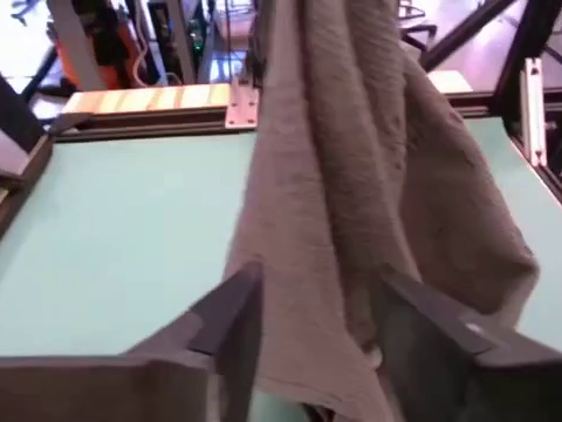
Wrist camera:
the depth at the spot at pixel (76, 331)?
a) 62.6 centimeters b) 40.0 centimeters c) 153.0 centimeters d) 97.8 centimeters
b

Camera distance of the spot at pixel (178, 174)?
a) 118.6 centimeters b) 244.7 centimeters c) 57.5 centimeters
c

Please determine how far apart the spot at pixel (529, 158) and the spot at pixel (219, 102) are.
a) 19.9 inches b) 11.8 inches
a

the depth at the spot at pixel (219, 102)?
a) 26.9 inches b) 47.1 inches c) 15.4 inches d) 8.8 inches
a

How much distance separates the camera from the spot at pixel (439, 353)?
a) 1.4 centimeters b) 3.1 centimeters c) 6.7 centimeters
c

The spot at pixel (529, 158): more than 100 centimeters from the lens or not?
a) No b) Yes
a

